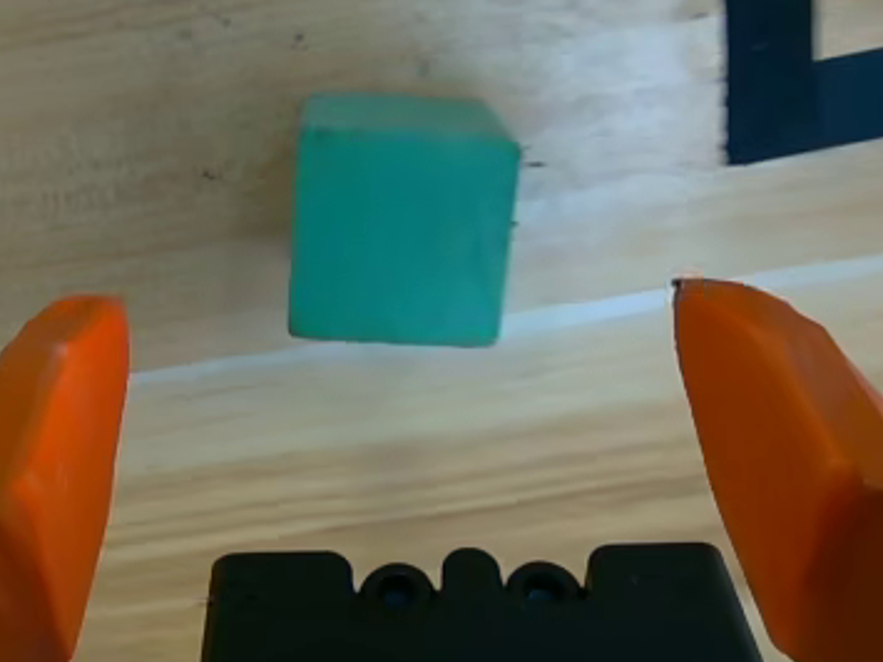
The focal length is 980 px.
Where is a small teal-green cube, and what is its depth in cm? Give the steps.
Pixel: (401, 217)
Edges: (293, 214), (514, 225)
Apparent size = √((514 − 293)² + (225 − 214)²) = 221 px
True size ≈ 4.0 cm
Distance = focal length × true size ÷ apparent size = 980 × 4.0 ÷ 221 = 17.7 cm
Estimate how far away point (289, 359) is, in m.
0.232
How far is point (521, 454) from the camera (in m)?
0.241
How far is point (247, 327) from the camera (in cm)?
23.0
